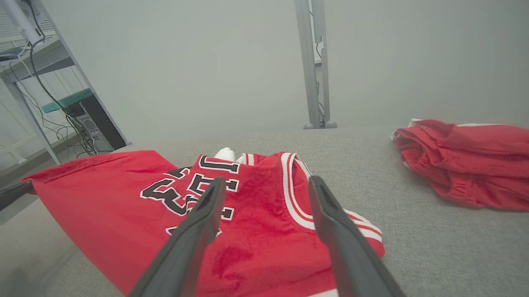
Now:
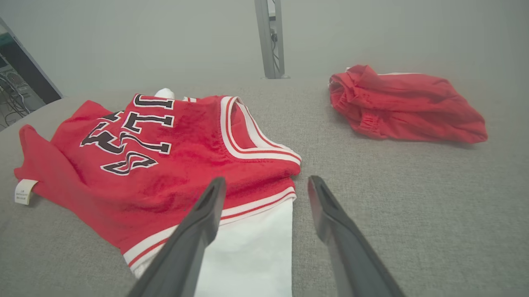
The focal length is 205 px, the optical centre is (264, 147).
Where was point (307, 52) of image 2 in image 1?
[354, 97]
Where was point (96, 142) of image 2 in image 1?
[162, 200]
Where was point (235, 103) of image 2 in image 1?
[295, 160]
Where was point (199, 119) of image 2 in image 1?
[264, 183]
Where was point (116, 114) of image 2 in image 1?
[181, 171]
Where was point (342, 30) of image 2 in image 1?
[392, 75]
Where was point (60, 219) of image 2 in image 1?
hidden
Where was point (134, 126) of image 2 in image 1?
[198, 188]
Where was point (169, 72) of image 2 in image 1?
[219, 120]
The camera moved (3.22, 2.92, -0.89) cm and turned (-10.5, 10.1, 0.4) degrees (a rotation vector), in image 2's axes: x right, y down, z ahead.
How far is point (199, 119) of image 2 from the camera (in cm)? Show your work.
Same point in image 1: (264, 183)
Lens distortion: small
Without the rotation = (264, 183) rotated by (10.5, -10.1, -0.4) degrees = (228, 145)
Parallax in x = 228 - 199 = 29 px
Pixels from centre = 228 - 264 = -36 px
Depth = (focal length * move right - pixels from centre * move ahead) / parallax = (205 * 3.22 - (-36) * (-0.89)) / 29 = (660.1 - 32.04) / 29 = 628.06 / 29 = 21.7 cm
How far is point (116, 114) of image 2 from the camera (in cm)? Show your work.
Same point in image 1: (181, 171)
Lens distortion: small
Without the rotation = (181, 171) rotated by (10.5, -10.1, -0.4) degrees = (136, 134)
Parallax in x = 136 - 116 = 20 px
Pixels from centre = 136 - 264 = -128 px
Depth = (focal length * move right - pixels from centre * move ahead) / parallax = (205 * 3.22 - (-128) * (-0.89)) / 20 = (660.1 - 113.92) / 20 = 546.18 / 20 = 27.3 cm
